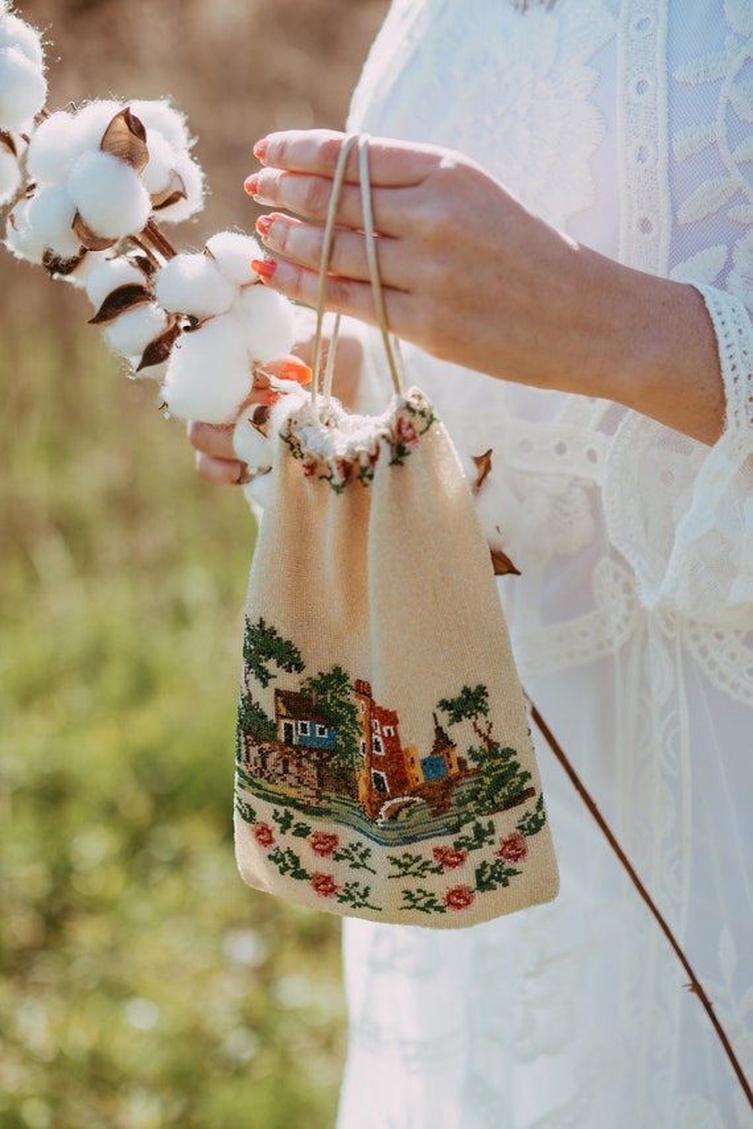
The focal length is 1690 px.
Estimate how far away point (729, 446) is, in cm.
65.4
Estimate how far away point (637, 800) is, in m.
0.785
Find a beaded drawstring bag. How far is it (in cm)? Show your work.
Position in the image: (378, 671)
Edge pixels: (346, 143), (415, 924)
Size in the image = √((415 - 346)² + (924 - 143)²) = 784 px
True size ≈ 31.0 cm
Depth = focal length × true size / size in the image = 1690 × 31.0 / 784 = 66.8 cm
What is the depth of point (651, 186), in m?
0.676
